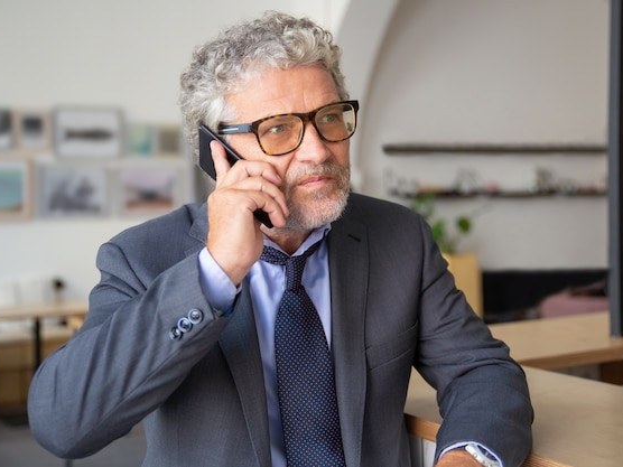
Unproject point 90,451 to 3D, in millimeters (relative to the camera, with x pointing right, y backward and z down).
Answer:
(-388, -1608, 383)

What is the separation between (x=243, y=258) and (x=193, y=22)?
770 cm

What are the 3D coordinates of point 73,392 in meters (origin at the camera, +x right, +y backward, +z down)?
(-0.40, -1.56, 0.27)

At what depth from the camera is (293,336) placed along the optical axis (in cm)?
184

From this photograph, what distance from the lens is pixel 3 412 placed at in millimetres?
7844

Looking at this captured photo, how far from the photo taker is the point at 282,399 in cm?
181

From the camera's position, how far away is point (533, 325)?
362 centimetres

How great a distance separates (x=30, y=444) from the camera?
6.69m

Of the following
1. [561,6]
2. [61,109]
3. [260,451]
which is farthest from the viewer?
[561,6]

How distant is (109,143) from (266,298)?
7027mm

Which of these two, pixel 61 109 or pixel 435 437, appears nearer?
pixel 435 437

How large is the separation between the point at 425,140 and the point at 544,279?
2.00 m

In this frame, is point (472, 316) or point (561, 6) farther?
point (561, 6)

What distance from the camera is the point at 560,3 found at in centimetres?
1028

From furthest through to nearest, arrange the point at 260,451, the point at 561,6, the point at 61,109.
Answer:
the point at 561,6, the point at 61,109, the point at 260,451

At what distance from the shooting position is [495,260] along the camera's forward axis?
10040mm

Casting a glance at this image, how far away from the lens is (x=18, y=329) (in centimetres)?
847

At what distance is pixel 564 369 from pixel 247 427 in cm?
189

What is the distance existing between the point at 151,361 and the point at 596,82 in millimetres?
10015

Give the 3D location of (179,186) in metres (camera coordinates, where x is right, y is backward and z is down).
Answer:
(-1.29, -8.99, -0.46)

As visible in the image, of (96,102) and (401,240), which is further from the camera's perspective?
(96,102)

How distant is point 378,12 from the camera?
8.46 meters

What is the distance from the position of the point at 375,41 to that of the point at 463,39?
4.99ft
